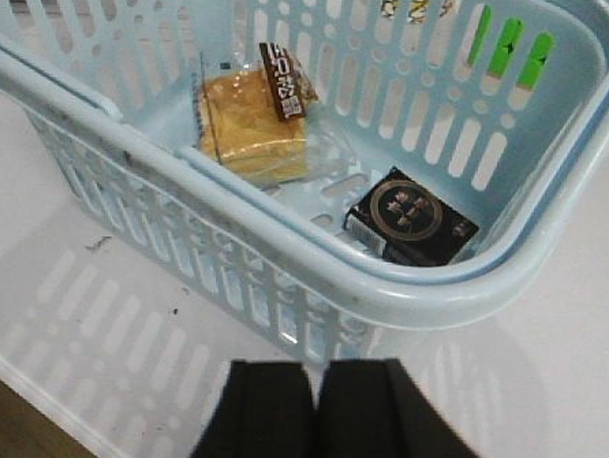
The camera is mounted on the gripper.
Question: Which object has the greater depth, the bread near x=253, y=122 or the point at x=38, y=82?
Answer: the bread near x=253, y=122

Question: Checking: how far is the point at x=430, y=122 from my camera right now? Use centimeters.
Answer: The camera is 45.2 centimetres from the point at x=430, y=122.

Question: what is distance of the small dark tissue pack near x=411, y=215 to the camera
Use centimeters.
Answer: I'd say 44.2 centimetres.

